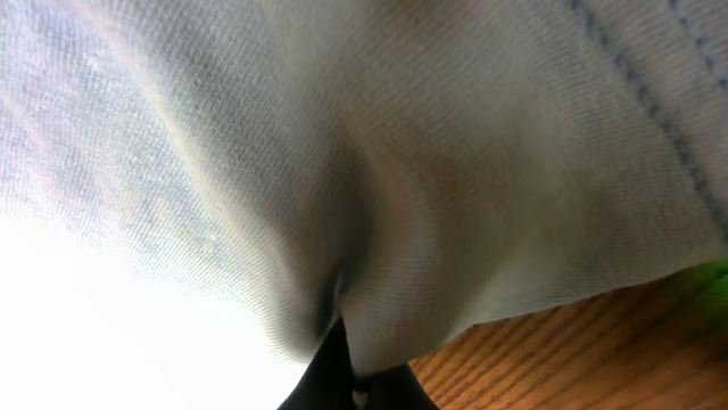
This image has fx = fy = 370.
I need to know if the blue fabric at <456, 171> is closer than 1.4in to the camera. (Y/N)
N
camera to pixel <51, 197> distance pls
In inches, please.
3.3in
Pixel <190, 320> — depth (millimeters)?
108mm
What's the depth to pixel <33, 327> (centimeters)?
11.7cm
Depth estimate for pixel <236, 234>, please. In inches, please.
3.3in
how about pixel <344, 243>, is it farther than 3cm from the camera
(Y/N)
Y
